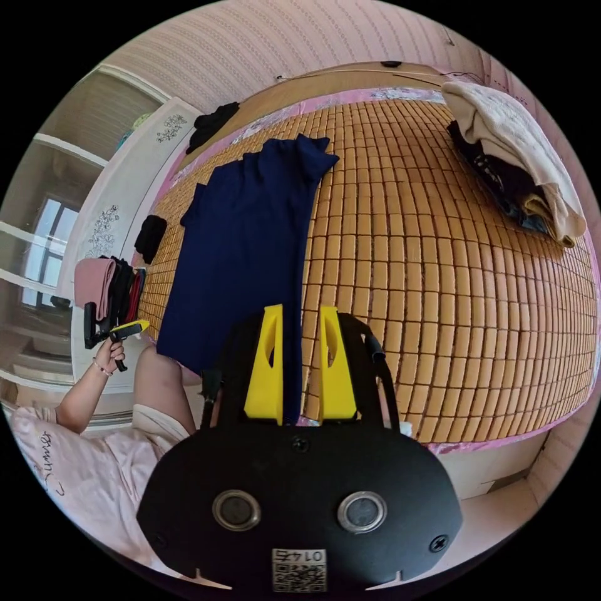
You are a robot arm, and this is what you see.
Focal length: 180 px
<question>Tell me how far into the scene the point at <215, 181> sits, measured from the camera. Report lengths in cm. Number only.</question>
<answer>42.6</answer>
<question>If you stretched a string from the point at <215, 181> straight to the point at <427, 281>, how long would it be? Report lengths in cm. Number only.</question>
<answer>61.2</answer>
<question>What's the z-distance of the point at <427, 281> from the camera? Report lengths in cm. Number only.</question>
<answer>18.8</answer>
<question>farther from camera: the point at <372, 166> or the point at <276, 175>?</question>
<answer>point at <276, 175></answer>
<question>Has the point at <163, 384> got more than 80 cm of space between it and the camera? (yes/no)</question>
<answer>No</answer>
<question>Length of the straight line joining the point at <163, 384> and the point at <372, 166>? Report lengths in cm. Number only.</question>
<answer>73.2</answer>
